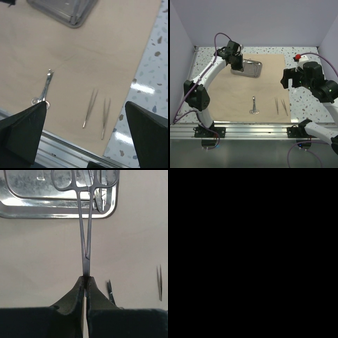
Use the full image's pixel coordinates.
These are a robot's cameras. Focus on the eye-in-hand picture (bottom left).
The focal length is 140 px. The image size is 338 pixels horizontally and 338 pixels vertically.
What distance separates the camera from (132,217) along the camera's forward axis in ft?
1.04

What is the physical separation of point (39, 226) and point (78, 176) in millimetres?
122

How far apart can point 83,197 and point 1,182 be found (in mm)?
142

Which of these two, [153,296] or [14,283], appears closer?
[14,283]

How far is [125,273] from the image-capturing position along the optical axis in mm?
360

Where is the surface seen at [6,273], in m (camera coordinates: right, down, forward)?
(-0.157, 0.039, 0.286)

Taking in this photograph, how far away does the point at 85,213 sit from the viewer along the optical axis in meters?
0.29

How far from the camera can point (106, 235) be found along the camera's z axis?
0.31 m

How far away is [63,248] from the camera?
0.980 feet

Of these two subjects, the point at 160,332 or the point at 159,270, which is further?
the point at 159,270

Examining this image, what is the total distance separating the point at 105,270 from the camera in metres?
0.34

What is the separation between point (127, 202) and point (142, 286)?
0.24 meters

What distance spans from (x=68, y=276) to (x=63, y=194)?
0.18 meters

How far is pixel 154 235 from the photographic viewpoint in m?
0.35

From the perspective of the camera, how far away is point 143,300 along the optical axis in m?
0.41

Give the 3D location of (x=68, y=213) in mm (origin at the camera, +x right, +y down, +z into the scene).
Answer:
(-30, -82, 279)
